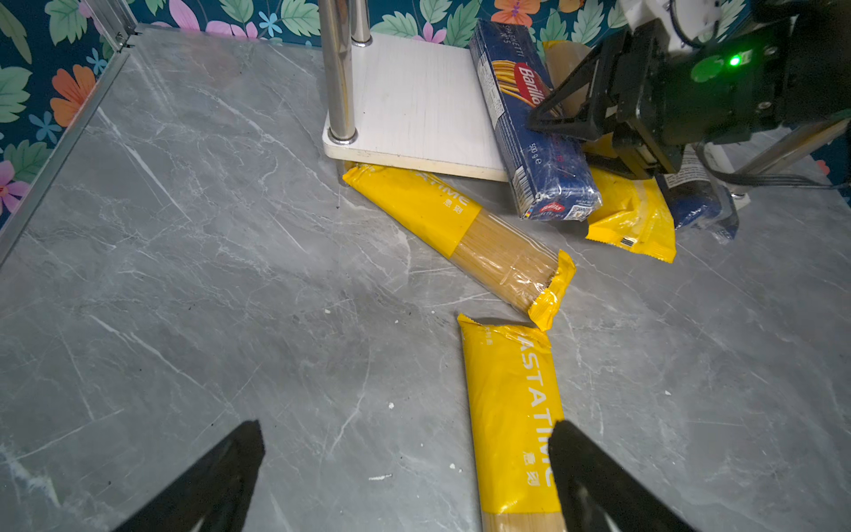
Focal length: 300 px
1. Which object is closer to the gripper's fingertips in 3D space, the yellow bag at pixel 512,389 or the Barilla spaghetti box at pixel 556,193?
the yellow bag
2. Is the straight-line distance between the gripper's fingertips and the yellow-ended bag at pixel 506,261 at most 5.9 inches? Return a boolean.
false
